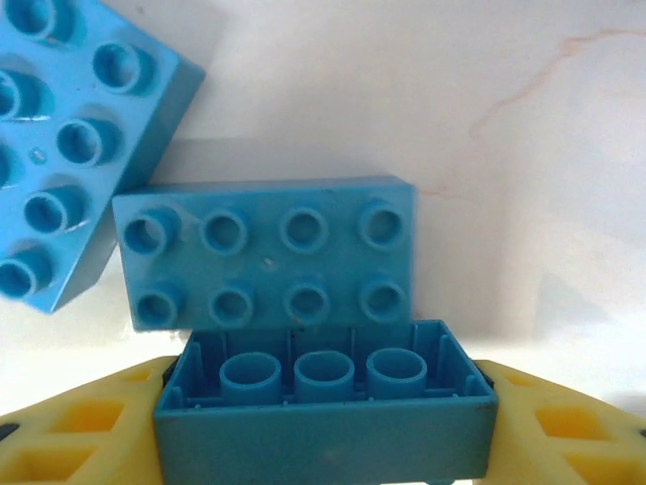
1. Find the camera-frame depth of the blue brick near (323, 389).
Roughly 3.0 inches.
